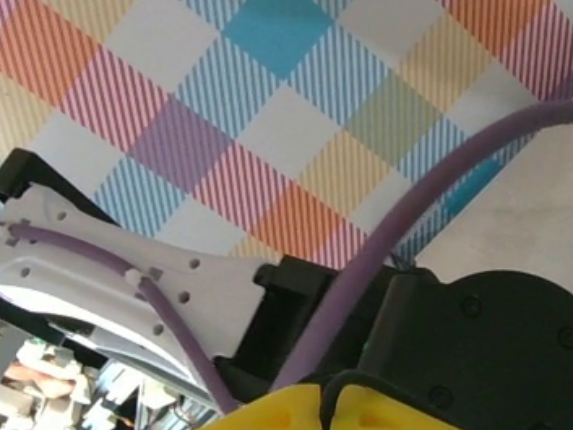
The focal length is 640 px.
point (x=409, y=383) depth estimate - 18.1 centimetres.
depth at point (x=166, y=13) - 64.9 centimetres.
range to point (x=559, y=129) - 67.7 centimetres.
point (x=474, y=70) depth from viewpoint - 71.7 centimetres.
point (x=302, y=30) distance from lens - 67.3 centimetres.
